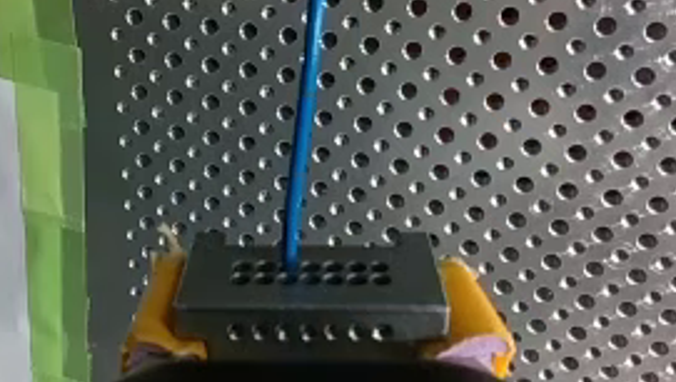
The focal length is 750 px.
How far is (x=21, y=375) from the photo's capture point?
0.513 metres

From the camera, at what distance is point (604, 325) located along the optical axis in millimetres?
398

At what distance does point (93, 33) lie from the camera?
38.0 centimetres

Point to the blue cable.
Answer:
(310, 78)

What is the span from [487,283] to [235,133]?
15.4 centimetres

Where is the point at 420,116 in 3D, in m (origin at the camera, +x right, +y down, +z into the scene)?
(0.040, -0.036, 0.366)

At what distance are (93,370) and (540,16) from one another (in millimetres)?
355

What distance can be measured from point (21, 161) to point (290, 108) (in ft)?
0.556

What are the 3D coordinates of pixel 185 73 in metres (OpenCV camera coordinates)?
(-0.078, -0.060, 0.379)

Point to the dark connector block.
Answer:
[313,290]

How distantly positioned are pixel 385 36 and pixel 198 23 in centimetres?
9.3

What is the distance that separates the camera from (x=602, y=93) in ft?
1.122

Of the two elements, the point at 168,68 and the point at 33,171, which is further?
the point at 33,171

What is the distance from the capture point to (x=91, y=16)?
376 mm

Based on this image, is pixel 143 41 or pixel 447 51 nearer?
pixel 447 51

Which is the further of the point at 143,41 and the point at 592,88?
the point at 143,41

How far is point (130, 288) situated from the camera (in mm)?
453

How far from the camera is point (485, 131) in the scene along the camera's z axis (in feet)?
1.186

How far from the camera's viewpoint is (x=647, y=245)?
37.4 cm
